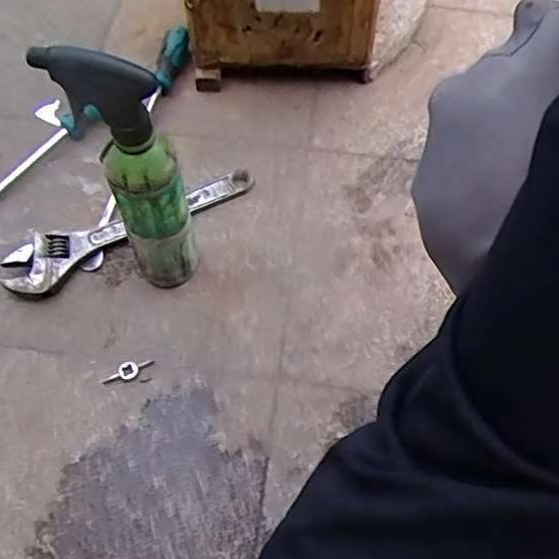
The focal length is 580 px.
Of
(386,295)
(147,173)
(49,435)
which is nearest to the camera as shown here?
(147,173)

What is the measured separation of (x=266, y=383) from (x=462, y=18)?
63.4cm

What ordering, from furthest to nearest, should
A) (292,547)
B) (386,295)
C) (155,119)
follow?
(155,119), (386,295), (292,547)

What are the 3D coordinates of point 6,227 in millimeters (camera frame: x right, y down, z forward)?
(-299, -57, 633)

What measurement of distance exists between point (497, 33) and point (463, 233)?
2.295 feet

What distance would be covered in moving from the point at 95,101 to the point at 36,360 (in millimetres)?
276

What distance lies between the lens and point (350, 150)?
71.7 centimetres

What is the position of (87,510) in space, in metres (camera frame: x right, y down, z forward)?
(-0.166, 0.200, 0.499)

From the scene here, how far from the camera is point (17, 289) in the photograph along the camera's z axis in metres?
0.582

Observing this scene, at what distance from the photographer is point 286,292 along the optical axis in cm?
60.8

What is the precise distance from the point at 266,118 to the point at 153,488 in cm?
45.8

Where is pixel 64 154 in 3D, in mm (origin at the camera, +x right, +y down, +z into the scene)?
(-251, -146, 674)

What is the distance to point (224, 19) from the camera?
673mm

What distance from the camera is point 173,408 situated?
549 millimetres

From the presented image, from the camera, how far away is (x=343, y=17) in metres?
0.671

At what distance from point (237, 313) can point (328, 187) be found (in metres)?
0.191

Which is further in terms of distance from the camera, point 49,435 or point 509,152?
point 49,435

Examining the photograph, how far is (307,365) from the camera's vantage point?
57.0cm

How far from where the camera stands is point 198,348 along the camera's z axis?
1.893 feet

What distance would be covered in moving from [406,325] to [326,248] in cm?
11.9

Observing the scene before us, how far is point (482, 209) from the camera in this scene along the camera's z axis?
0.251m

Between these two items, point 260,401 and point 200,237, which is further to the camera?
point 200,237
